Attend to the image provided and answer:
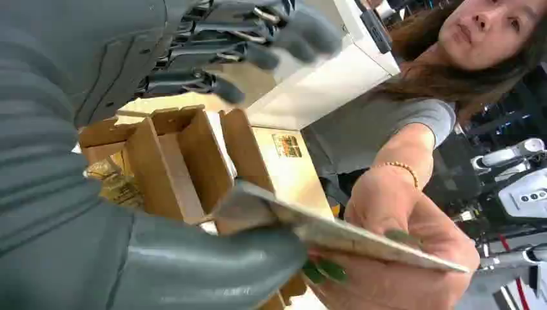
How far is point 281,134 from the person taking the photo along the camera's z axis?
55.7 centimetres

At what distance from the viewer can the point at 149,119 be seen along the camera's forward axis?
0.760ft
